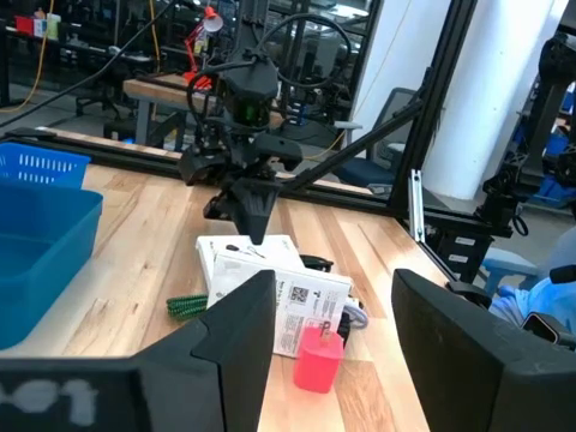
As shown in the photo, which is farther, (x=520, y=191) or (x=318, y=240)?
(x=520, y=191)

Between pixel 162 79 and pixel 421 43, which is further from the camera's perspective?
pixel 421 43

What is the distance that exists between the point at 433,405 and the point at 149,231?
0.498 m

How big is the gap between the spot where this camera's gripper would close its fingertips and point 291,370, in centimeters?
25.7

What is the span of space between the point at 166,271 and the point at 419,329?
15.57 inches

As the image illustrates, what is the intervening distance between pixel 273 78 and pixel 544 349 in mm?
471

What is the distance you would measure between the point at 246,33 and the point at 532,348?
510 millimetres

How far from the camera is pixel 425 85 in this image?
2.419 ft

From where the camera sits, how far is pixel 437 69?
720 mm

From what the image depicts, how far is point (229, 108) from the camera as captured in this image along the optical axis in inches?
19.21

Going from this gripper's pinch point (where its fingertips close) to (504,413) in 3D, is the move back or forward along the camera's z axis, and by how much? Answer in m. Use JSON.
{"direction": "back", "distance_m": 0.052}

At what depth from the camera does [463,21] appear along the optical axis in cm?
69.0

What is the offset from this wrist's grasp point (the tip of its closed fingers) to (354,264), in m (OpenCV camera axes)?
(0.084, 0.051, 0.458)

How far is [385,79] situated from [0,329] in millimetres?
4755

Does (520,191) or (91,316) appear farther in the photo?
(520,191)

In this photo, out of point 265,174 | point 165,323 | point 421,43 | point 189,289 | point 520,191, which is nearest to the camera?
point 165,323

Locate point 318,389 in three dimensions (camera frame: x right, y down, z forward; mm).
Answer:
(26, 144, 320)

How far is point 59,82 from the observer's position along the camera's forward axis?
4380 millimetres

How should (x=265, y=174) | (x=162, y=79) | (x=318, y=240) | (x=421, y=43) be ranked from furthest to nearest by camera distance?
(x=421, y=43) > (x=162, y=79) > (x=318, y=240) > (x=265, y=174)

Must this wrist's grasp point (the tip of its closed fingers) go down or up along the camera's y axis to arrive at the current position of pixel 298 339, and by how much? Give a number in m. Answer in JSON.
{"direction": "down", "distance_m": 0.090}

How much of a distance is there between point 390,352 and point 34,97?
5160 mm

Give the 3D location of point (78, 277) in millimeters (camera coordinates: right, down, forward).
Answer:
(-212, 63, 398)

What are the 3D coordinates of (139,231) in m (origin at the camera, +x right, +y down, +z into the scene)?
(-0.196, 0.020, 0.522)

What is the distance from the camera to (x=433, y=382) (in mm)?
80

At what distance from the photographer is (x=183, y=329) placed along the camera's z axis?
7.1 centimetres

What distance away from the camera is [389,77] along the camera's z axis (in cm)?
451.2

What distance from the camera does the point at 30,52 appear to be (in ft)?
13.883
